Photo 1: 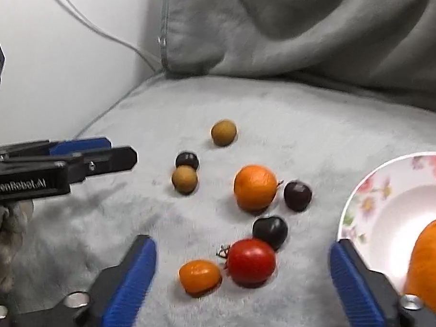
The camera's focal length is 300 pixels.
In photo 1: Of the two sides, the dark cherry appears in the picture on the right.
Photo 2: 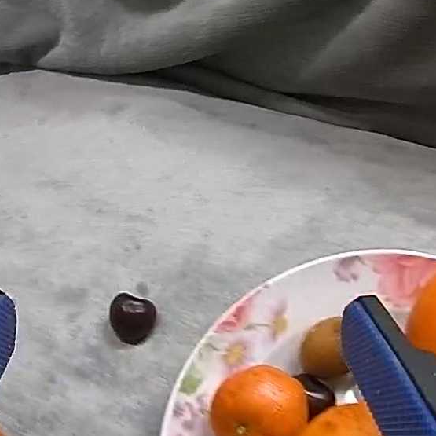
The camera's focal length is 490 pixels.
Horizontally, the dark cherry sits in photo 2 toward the left.
